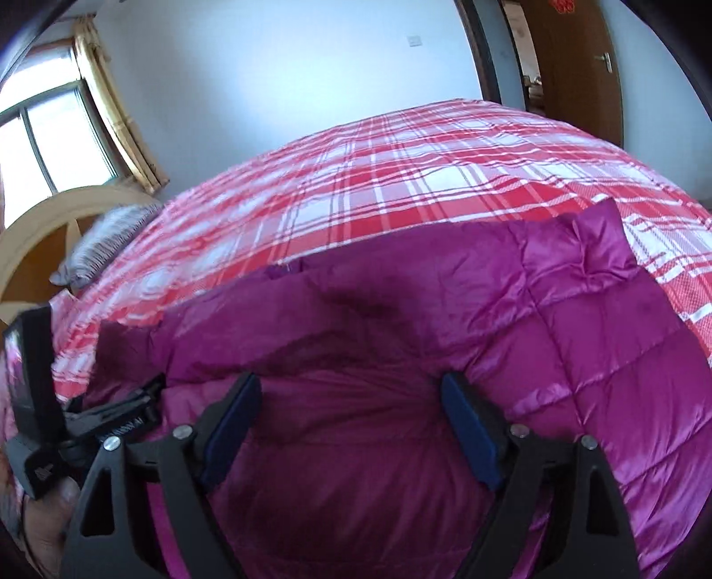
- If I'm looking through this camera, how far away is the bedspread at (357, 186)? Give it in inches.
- 13.3 inches or so.
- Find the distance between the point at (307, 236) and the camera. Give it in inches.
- Estimated at 11.2 inches.
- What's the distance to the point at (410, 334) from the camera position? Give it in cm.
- Somewhere near 12.7 centimetres.
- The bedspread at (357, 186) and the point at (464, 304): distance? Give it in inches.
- Roughly 10.6 inches in a straight line.
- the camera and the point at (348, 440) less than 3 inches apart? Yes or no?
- No
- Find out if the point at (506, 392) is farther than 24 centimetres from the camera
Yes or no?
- No
